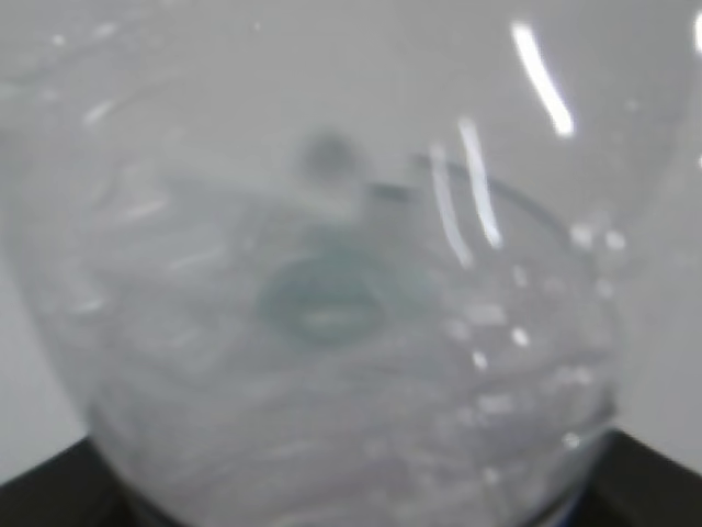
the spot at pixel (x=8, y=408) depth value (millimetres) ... 309
